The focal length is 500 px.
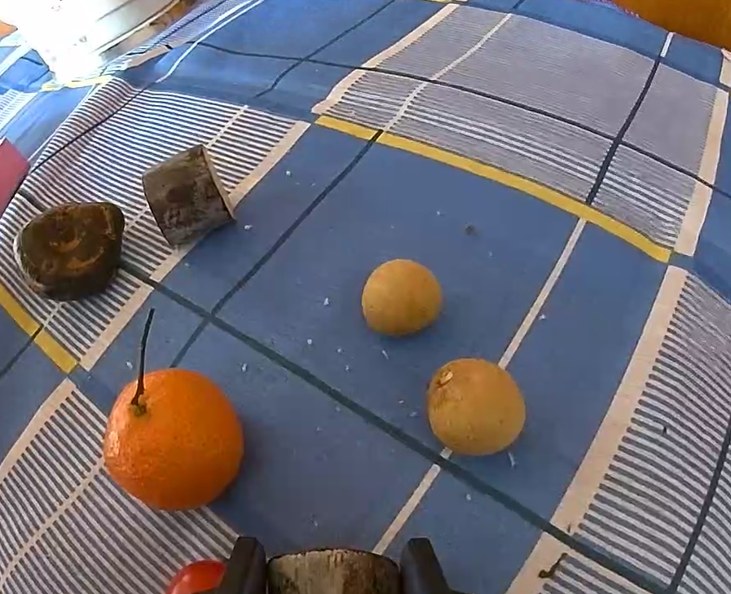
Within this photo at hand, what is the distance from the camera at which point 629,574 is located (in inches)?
4.20

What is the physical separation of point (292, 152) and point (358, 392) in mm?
124

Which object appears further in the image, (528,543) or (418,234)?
(418,234)

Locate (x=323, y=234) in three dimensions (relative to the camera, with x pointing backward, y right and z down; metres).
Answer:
(-0.193, -0.016, -0.025)

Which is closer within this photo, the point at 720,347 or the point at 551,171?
the point at 720,347

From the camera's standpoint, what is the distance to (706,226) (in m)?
0.17

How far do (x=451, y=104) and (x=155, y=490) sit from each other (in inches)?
8.03

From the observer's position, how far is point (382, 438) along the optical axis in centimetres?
14.4

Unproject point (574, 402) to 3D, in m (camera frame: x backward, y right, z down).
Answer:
(-0.140, 0.064, 0.029)

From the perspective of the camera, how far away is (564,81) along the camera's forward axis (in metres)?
0.23

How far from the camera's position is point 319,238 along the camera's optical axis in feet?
0.63

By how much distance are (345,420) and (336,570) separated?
0.06m

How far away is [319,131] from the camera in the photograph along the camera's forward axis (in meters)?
0.23

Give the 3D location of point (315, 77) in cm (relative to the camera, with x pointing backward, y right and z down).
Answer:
(-25.7, -2.5, -12.3)

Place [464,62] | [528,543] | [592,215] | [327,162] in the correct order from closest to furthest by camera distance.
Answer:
[528,543] < [592,215] < [327,162] < [464,62]

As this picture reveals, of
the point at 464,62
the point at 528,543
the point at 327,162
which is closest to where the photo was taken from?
the point at 528,543

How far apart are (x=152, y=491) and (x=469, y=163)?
0.17m

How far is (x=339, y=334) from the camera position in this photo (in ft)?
0.55

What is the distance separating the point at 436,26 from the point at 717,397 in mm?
254

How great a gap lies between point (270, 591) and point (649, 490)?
10.9 cm

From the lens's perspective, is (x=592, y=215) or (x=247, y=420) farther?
(x=592, y=215)

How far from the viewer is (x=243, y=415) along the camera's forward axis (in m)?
0.15

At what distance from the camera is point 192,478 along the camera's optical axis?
12.2 centimetres
